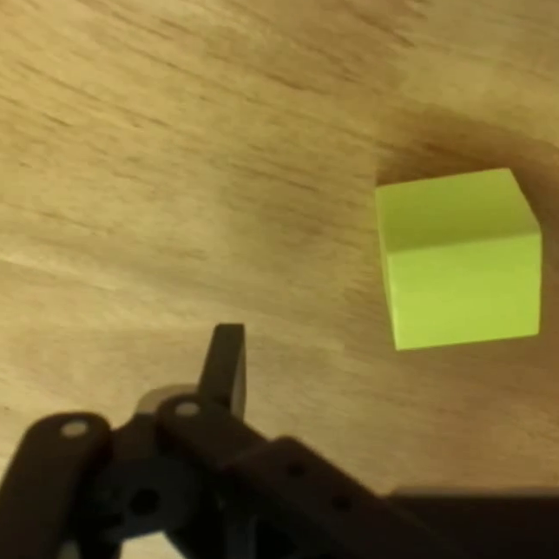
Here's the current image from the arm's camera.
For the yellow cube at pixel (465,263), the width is 3 cm.
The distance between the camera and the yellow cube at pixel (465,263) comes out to 14 cm.
